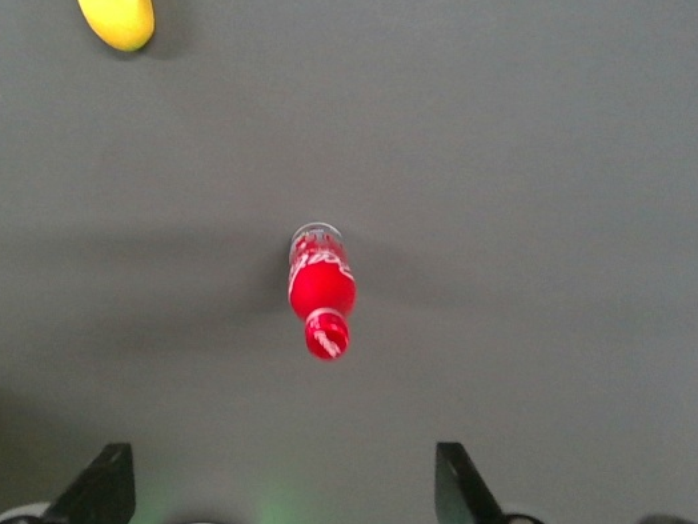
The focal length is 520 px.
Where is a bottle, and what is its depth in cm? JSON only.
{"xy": [321, 284], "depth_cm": 34.7}
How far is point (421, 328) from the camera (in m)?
0.523
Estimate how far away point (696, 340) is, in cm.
54.4
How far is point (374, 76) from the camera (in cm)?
43.4
